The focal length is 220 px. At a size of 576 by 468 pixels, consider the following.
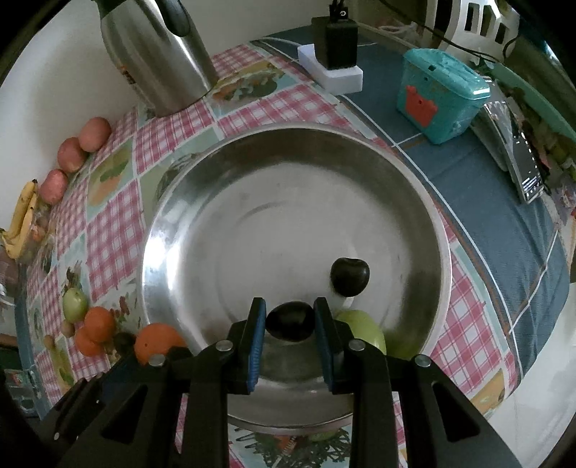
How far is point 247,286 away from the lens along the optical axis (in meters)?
0.165

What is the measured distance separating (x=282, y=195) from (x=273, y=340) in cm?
11.5

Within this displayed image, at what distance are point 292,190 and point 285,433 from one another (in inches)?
7.09

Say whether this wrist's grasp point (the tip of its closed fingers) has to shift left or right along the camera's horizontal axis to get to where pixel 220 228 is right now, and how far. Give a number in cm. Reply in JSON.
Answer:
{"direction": "left", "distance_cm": 5.7}

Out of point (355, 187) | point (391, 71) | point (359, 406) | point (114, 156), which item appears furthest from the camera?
point (114, 156)

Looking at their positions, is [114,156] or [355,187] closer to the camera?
[355,187]

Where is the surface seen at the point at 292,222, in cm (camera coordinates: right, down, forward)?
(0.5, -1.9, 17.2)

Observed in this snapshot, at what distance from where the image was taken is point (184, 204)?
6.81 inches

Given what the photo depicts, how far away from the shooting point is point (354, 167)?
0.525 feet

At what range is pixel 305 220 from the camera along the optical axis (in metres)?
0.171

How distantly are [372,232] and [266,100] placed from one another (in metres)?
0.194

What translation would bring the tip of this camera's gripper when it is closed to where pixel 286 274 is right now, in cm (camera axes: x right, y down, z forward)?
(-0.1, -1.7, 3.3)

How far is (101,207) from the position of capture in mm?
223

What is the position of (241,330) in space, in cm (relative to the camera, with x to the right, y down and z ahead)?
(-2.0, 3.7, 9.1)

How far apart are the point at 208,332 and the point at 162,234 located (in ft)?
0.292

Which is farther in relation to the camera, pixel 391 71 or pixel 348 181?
pixel 391 71

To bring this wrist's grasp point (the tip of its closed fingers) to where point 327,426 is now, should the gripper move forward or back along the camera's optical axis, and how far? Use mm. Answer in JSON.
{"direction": "back", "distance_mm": 30}

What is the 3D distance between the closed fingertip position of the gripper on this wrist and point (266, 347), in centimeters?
4.5

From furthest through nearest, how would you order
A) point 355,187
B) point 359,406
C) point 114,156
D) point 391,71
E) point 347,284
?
1. point 114,156
2. point 391,71
3. point 355,187
4. point 347,284
5. point 359,406

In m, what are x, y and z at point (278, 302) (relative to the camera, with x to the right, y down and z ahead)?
(-0.006, 0.040, 0.157)

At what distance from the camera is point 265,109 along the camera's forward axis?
0.214 meters

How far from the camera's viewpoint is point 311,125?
0.518 ft

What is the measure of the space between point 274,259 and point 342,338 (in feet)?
0.306

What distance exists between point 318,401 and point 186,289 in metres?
0.133

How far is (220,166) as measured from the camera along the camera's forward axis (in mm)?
175

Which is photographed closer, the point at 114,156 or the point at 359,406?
the point at 359,406

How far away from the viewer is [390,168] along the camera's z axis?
0.140 metres
